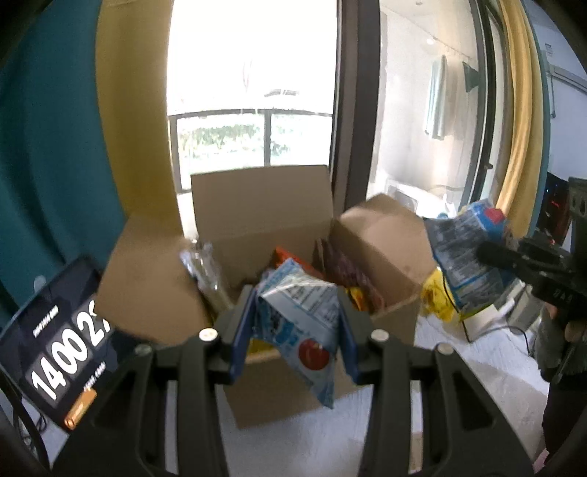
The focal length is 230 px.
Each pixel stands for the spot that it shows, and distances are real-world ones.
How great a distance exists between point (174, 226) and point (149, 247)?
0.248ft

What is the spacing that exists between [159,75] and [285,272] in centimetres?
25.5

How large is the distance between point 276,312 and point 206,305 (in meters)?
0.190

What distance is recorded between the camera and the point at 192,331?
18.8cm

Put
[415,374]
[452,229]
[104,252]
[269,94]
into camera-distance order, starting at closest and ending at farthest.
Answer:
[415,374]
[452,229]
[104,252]
[269,94]

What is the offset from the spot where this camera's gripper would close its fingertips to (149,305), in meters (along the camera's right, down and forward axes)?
(-0.132, 0.028, 0.042)

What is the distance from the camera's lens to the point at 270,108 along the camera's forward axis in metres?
1.569

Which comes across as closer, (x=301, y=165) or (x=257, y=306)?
(x=257, y=306)

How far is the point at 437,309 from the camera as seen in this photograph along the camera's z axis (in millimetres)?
327

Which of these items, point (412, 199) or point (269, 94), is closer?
point (269, 94)

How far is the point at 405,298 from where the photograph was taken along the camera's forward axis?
11.43 inches

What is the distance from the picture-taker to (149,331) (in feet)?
0.490

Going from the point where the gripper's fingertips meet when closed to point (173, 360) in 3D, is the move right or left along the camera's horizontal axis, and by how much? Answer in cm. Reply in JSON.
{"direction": "left", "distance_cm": 4.3}

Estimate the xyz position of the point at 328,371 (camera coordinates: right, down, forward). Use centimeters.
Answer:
(1.7, 6.1, 9.0)

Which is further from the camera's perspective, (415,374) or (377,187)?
(377,187)

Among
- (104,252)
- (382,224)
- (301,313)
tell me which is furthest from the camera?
(382,224)

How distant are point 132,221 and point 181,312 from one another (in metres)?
0.156

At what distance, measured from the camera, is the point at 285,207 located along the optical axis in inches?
16.01

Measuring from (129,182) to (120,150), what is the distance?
4.6 centimetres

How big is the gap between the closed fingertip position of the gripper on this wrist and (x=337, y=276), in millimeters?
303

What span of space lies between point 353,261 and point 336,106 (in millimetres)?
309

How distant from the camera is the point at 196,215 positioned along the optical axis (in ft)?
1.148

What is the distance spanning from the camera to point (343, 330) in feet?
0.293

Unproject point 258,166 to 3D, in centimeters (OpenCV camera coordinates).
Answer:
(-5.7, -12.6, 38.1)

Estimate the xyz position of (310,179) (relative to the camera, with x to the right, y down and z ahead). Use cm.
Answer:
(3.7, -11.3, 41.9)

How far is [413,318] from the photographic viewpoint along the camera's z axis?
0.257 m

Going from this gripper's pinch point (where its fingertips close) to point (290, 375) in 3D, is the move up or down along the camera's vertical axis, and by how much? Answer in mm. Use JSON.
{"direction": "down", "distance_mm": 99}
